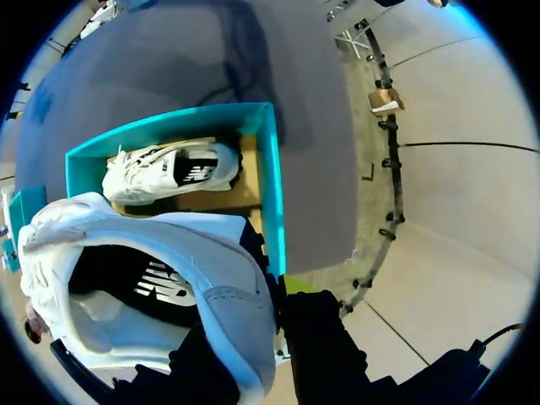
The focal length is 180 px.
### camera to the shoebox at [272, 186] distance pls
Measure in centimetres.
~24.0 centimetres

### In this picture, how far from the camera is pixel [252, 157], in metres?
~0.337 metres

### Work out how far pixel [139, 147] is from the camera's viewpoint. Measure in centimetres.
~27.3 centimetres

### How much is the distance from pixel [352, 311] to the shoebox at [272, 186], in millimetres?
~1848 millimetres

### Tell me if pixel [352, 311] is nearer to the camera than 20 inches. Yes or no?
no

